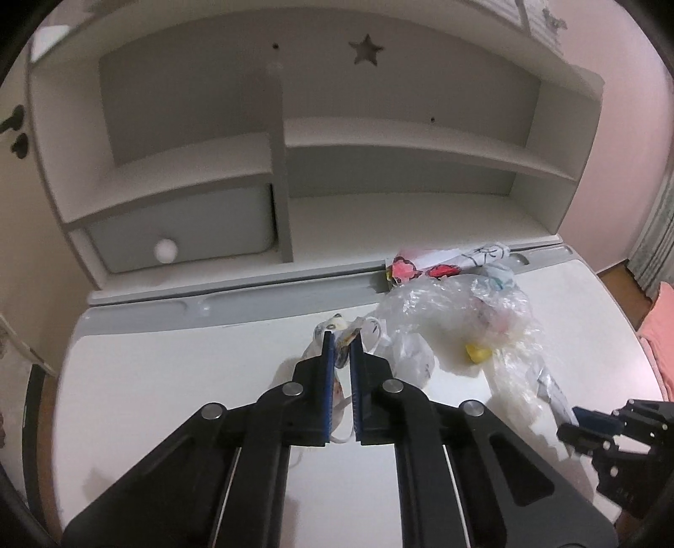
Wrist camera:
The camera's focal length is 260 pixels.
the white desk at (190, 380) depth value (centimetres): 16.7
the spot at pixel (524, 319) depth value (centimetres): 17.3
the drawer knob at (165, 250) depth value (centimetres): 21.5
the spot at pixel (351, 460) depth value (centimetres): 13.7
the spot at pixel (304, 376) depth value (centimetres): 8.9
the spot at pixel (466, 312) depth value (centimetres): 18.0
